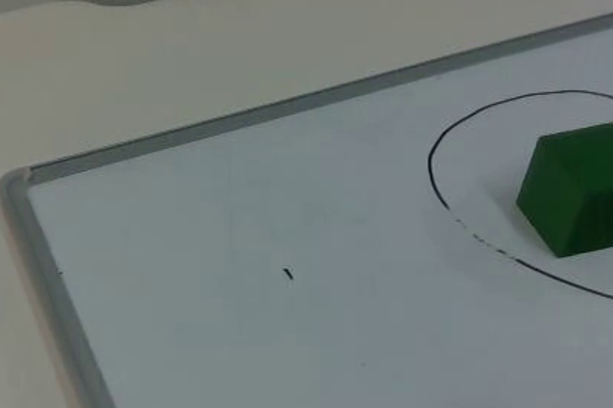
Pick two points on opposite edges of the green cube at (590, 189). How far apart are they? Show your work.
True span ~ 6.7 cm
Edges: (578, 129), (603, 247)
Span in the image = sqrt((603 - 578)**2 + (247 - 129)**2) = 121 px
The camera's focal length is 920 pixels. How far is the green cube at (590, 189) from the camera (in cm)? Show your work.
Depth = focal length * true span / span in the image = 920 * 6.7 / 121 = 50.9 cm
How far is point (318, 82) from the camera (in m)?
0.655
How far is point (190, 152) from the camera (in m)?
0.601
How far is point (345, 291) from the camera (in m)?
0.516
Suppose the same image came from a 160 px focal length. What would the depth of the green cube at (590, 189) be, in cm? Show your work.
Depth = focal length * true span / span in the image = 160 * 6.7 / 121 = 8.9 cm
